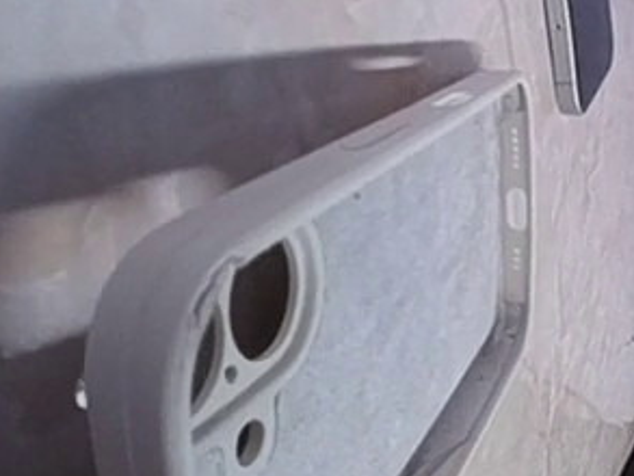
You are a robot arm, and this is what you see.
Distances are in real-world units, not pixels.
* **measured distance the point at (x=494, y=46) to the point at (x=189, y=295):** 15.2 centimeters
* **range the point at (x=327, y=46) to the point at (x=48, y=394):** 7.5 centimeters
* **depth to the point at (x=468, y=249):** 17.9 centimeters
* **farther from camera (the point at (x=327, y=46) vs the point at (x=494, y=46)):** the point at (x=494, y=46)
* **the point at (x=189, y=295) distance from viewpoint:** 6.9 centimeters
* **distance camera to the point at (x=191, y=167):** 10.2 centimeters
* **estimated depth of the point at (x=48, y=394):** 8.5 centimeters
